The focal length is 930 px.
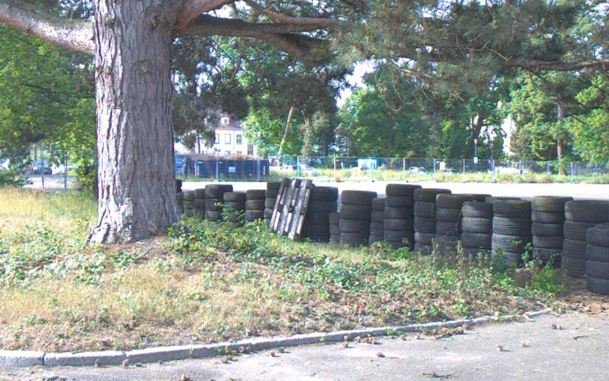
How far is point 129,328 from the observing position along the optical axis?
7.55 metres

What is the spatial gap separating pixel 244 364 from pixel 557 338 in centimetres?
285

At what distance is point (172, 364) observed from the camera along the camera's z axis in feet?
22.8

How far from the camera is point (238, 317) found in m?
8.06

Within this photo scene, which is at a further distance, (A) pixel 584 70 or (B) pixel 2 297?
(A) pixel 584 70

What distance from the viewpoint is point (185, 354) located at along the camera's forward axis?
7.19 meters

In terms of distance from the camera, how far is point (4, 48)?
83.5ft

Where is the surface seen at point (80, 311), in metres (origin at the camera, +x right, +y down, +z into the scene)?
(-1.89, 0.97, 7.78)

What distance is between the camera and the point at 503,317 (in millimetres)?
9149

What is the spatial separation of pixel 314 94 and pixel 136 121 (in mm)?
7175

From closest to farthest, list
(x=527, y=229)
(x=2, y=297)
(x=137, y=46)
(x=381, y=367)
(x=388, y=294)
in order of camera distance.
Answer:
(x=381, y=367) → (x=2, y=297) → (x=388, y=294) → (x=137, y=46) → (x=527, y=229)

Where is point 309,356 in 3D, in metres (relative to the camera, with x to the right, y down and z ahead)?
(0.03, 1.26, 7.41)

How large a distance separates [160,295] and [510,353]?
123 inches

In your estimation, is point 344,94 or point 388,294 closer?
point 388,294

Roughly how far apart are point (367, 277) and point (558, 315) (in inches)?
82.2

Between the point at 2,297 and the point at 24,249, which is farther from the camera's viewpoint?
the point at 24,249

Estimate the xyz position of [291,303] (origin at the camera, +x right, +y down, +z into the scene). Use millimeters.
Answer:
(-119, 998, 8568)

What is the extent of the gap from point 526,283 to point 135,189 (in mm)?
4804

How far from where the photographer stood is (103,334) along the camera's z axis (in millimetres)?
7381

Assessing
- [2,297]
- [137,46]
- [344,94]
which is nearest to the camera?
[2,297]

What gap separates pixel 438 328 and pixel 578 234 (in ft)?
16.0

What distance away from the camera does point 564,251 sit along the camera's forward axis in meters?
13.1

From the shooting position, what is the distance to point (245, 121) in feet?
60.9
